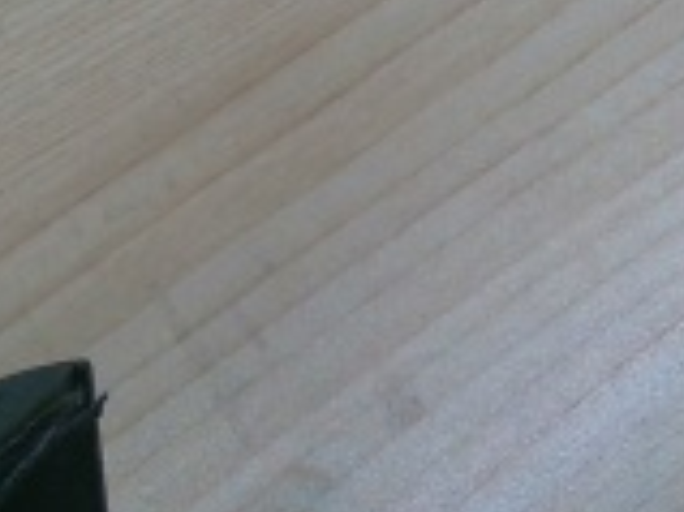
1. Guess how far the spot at pixel (230, 10) is from the lens.
About 163 mm.
2. Guess how far the spot at pixel (221, 307) is from the lens.
About 139 mm.
3. Guess how far the spot at pixel (260, 208) is from the lens.
About 146 mm.
4. Guess how far the spot at pixel (191, 109) is from the lens.
About 156 mm.
5. Guess how far the spot at pixel (174, 428) is from the lens.
About 132 mm.
6. Guess how far the spot at pixel (677, 277) is from the lens.
About 129 mm.
7. i need the depth for the spot at pixel (367, 380)
About 130 mm.
